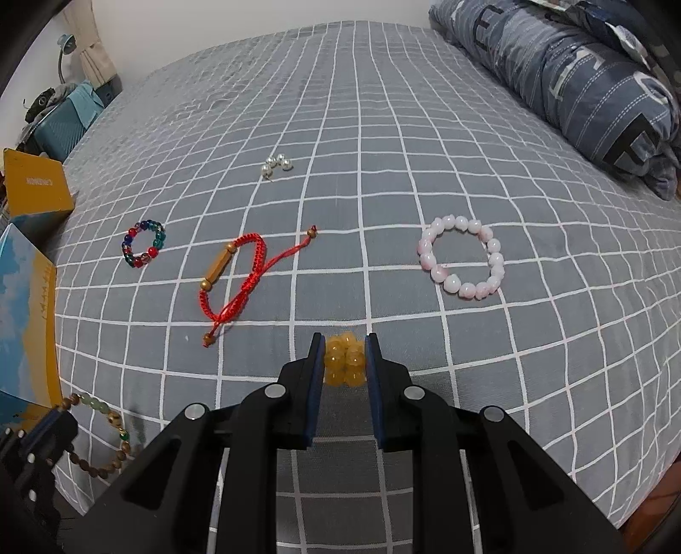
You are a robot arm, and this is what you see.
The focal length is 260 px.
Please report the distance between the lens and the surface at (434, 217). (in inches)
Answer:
about 8.0 in
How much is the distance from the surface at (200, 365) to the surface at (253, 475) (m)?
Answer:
about 0.130 m
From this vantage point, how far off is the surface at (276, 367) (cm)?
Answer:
about 15.0 cm
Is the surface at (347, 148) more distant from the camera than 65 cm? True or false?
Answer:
false
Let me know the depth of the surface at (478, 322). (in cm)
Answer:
about 15.9 cm
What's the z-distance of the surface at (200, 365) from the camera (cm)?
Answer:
about 14.8 cm
